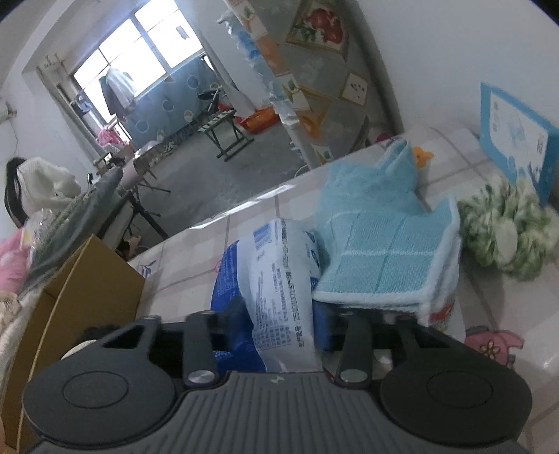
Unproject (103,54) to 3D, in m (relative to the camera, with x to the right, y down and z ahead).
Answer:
(-2.529, -2.649, 2.352)

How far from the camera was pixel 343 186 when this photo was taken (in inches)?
7.58

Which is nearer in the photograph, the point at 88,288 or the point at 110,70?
the point at 88,288

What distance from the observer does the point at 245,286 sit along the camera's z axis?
6.25 inches

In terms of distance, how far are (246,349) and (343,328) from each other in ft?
0.212

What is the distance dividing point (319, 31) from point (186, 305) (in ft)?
1.586

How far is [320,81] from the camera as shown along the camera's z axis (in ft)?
1.389

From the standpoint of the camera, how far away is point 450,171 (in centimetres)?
20.7

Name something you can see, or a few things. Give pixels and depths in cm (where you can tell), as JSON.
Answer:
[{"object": "tiled table", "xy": [195, 265], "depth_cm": 31.1}, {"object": "folded light blue towel", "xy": [380, 255], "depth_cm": 12.2}, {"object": "blue picture box", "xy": [513, 139]}]

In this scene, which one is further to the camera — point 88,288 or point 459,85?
point 88,288

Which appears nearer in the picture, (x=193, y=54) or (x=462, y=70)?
(x=462, y=70)

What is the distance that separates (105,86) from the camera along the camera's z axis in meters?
2.367

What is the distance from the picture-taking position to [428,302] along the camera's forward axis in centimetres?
9.3

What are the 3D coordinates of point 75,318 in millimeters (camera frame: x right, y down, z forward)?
(-245, 94, 231)

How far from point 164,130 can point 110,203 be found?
9.362 feet

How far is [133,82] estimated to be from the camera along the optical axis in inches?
108.01

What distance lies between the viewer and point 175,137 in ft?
11.137

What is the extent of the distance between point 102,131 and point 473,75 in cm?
413.1
